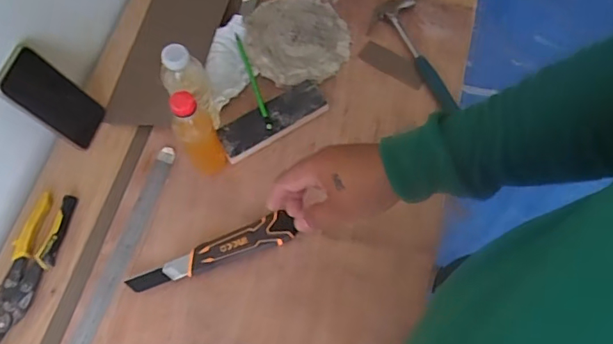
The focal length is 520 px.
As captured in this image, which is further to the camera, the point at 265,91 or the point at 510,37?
the point at 510,37

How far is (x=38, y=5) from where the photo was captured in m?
1.386

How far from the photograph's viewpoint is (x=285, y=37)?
0.873 m

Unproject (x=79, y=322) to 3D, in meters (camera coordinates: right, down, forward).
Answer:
(-0.314, 0.208, 0.711)

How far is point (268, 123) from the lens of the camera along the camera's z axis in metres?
0.799

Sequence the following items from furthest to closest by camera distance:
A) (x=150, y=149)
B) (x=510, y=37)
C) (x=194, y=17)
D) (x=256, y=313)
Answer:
(x=510, y=37) > (x=194, y=17) > (x=150, y=149) > (x=256, y=313)

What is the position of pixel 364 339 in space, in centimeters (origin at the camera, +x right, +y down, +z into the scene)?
(7.9, 22.7, 70.1)

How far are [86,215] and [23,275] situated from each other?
11.5cm

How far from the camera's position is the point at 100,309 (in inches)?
27.80

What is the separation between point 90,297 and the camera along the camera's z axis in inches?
28.41

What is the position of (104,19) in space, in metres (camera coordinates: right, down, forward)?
(-0.556, -0.420, 1.419)

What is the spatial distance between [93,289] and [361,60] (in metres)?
0.544

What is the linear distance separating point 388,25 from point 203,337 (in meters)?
0.591

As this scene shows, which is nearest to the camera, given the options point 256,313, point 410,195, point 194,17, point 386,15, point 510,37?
point 410,195

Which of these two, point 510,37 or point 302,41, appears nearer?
point 302,41

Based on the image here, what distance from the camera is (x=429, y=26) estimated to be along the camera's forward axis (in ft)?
2.972

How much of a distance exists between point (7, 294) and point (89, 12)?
3.093ft

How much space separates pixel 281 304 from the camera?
0.709 metres

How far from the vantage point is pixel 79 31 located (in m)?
1.449

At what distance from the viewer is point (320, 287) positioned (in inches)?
28.21

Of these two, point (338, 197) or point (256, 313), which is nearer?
point (338, 197)

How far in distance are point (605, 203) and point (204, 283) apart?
0.571m

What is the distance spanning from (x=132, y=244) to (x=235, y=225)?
0.485 feet
